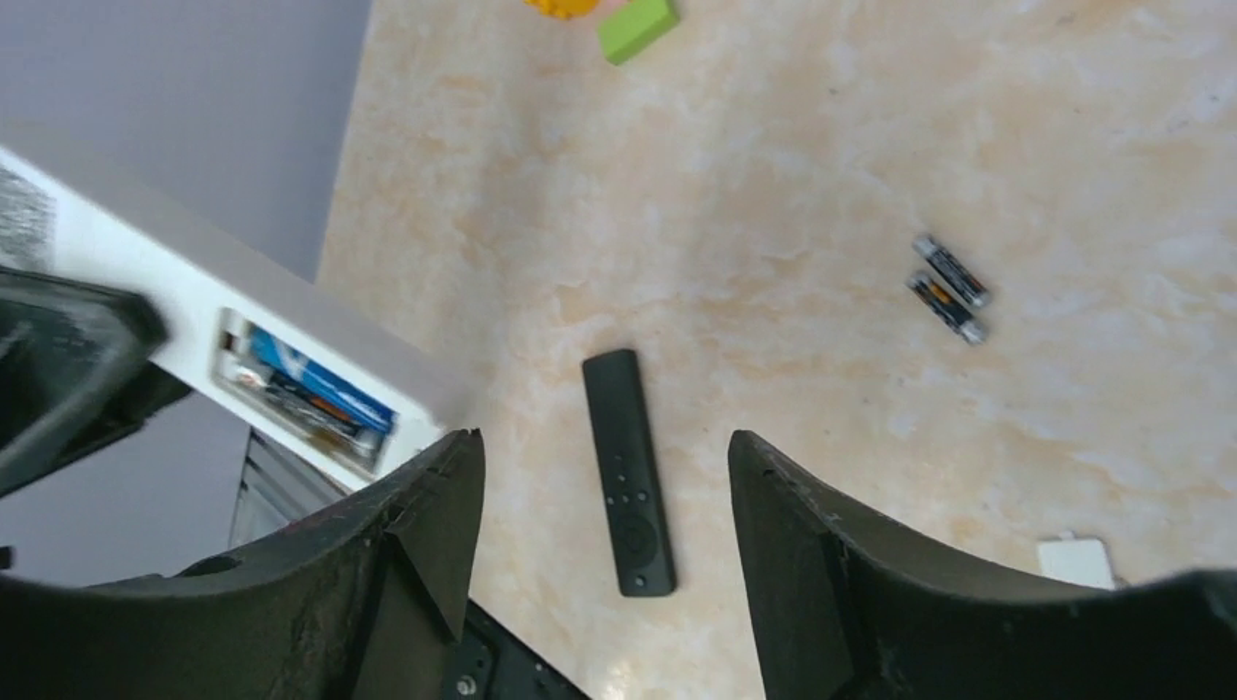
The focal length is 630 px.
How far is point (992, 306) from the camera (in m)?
0.29
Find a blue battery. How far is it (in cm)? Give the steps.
Location: (272, 350)
Opposite edges: (250, 338), (391, 426)
Apparent span = √((391 − 250)² + (426 − 338)²) = 166 px
Physical span ≈ 4.1 cm
Depth = focal length × physical span / apparent span = 630 × 4.1 / 166 = 15.6 cm
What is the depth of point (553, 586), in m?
0.44
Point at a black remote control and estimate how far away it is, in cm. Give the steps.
Location: (611, 371)
Opposite edges: (607, 353), (650, 596)
Apparent span = √((650 − 607)² + (596 − 353)²) = 247 px
Physical span ≈ 14.9 cm
Depth = focal length × physical span / apparent span = 630 × 14.9 / 247 = 38.0 cm
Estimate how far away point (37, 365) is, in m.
0.16
